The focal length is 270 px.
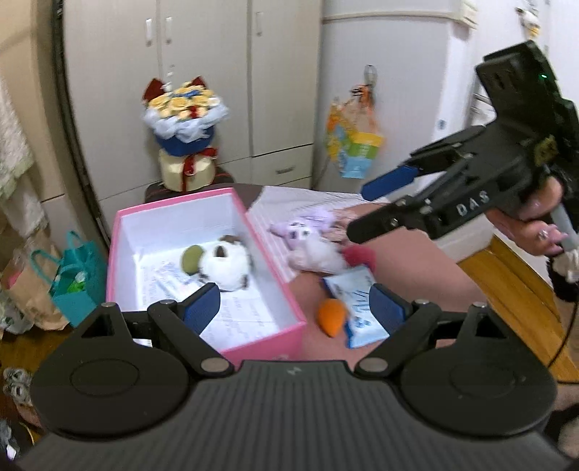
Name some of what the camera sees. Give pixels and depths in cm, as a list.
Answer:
- purple plush (308, 232): 47.9 cm
- flower bouquet (185, 130): 68.8 cm
- green soft ball (192, 257): 41.4 cm
- orange soft toy (331, 318): 34.8 cm
- pink box (253, 232): 36.9 cm
- blue-white tissue pack (356, 304): 37.3 cm

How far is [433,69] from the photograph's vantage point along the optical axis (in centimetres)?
63.6

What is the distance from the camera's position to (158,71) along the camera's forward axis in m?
0.764

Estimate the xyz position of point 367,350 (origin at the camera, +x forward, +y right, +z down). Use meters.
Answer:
(0.337, 0.105, 0.177)

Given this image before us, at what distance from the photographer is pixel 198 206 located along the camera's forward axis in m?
0.443

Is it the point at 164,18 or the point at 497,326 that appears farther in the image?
the point at 164,18

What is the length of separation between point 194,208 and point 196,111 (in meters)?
0.413

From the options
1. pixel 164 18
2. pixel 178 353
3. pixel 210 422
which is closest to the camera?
pixel 210 422

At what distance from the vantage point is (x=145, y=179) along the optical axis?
3.142 ft

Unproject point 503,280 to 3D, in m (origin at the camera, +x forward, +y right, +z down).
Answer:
(1.265, 1.309, 0.360)

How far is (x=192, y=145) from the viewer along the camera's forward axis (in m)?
0.765

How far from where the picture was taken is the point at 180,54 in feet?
2.530

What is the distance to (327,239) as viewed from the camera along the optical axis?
0.482 metres

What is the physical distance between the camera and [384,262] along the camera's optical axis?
0.483 metres

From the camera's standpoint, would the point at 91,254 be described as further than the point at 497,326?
Yes

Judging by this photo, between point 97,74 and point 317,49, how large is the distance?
92.4 cm

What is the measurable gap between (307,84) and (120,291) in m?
1.141

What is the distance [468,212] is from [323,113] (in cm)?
121.6
